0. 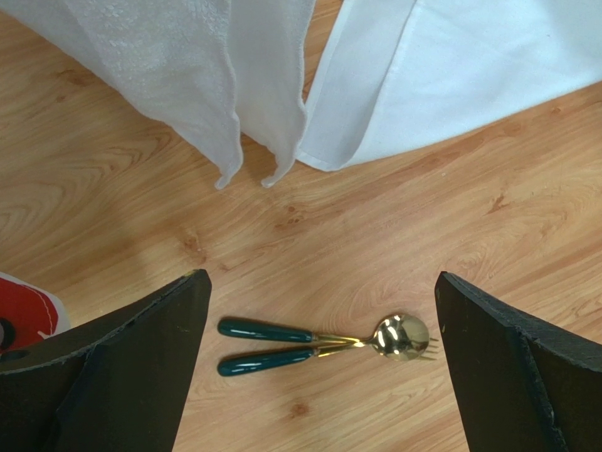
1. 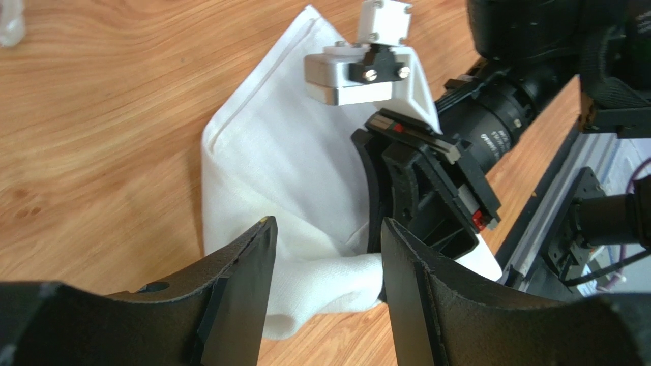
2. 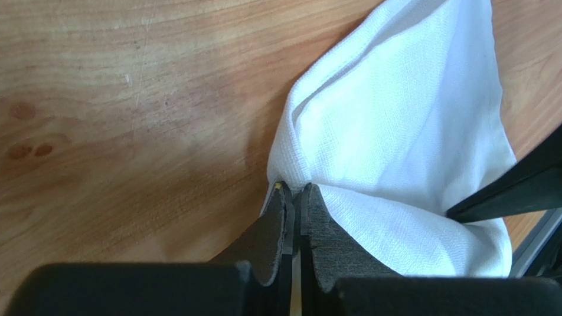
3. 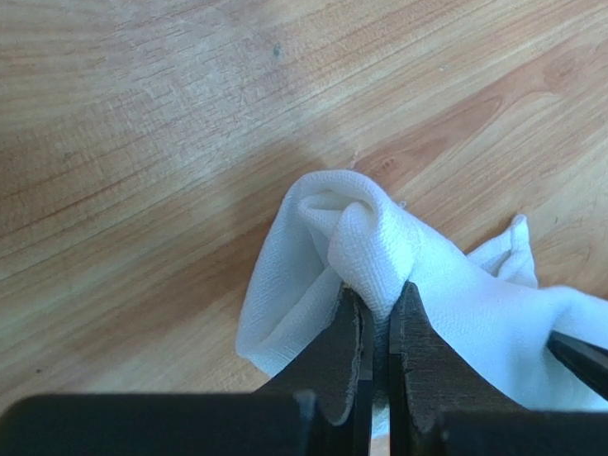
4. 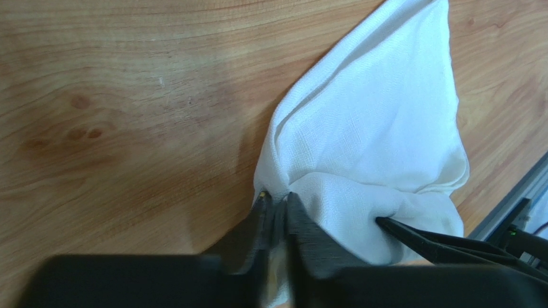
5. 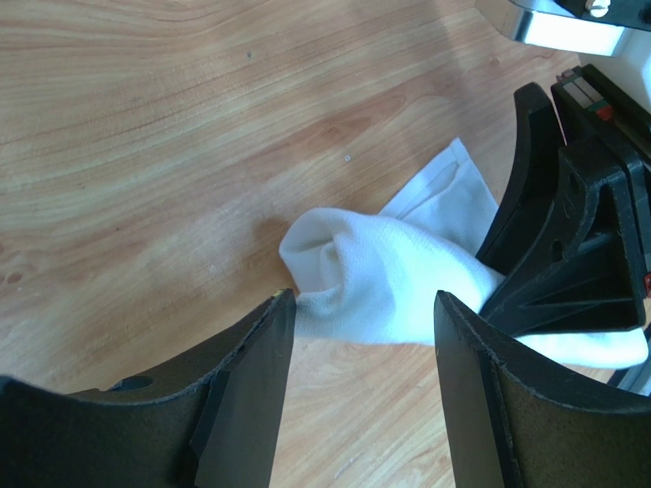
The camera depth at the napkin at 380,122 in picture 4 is 19.8 centimeters.
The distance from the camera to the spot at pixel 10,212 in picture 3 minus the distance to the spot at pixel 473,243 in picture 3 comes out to -7.7 centimeters.
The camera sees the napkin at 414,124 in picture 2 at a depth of 20.2 centimeters.
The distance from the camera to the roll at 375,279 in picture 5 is 17.3 centimeters.
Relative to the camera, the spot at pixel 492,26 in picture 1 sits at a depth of 17.7 centimeters.
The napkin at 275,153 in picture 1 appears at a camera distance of 25.0 centimeters.
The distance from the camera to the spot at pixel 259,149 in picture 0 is 36.9 centimeters.
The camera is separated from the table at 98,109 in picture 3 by 12.1 centimeters.
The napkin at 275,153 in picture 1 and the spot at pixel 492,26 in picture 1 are 16.0 centimeters apart.
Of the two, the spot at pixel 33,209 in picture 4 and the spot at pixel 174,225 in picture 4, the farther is the spot at pixel 174,225 in picture 4.
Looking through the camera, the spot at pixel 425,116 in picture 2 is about 20.7 centimeters away.
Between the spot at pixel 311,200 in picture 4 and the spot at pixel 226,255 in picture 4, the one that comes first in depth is the spot at pixel 226,255 in picture 4.
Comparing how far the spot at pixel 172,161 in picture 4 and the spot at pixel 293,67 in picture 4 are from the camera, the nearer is the spot at pixel 172,161 in picture 4.
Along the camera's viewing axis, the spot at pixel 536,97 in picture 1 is 20.5 centimeters out.
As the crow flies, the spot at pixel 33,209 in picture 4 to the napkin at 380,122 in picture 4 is 18.1 centimeters.
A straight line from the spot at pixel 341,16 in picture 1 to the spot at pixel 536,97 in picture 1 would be 19.2 centimeters long.
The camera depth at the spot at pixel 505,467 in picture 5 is 7.1 centimeters.
